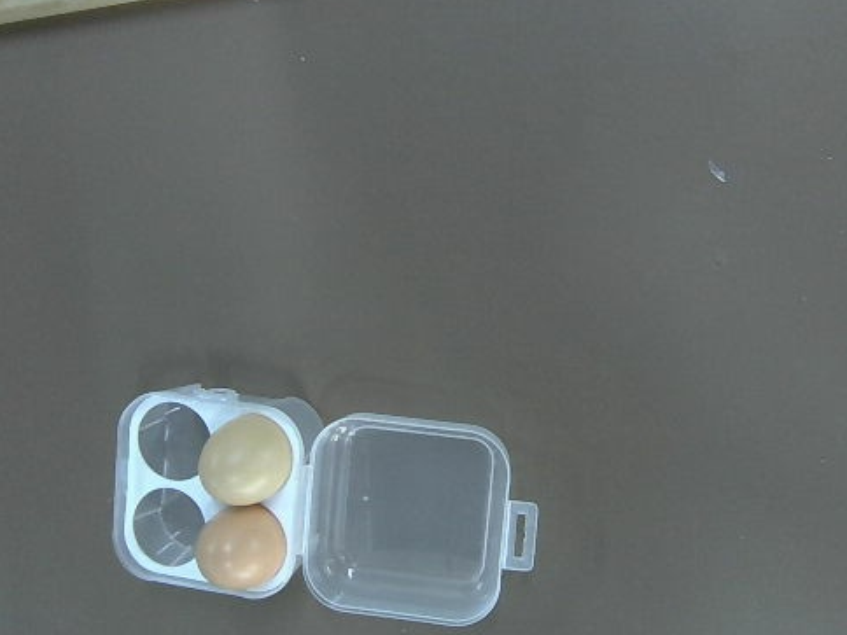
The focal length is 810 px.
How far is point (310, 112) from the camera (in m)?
0.425
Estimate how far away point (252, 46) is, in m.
0.426
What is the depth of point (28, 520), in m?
0.477
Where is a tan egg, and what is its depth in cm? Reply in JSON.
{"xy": [247, 455], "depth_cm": 39.3}
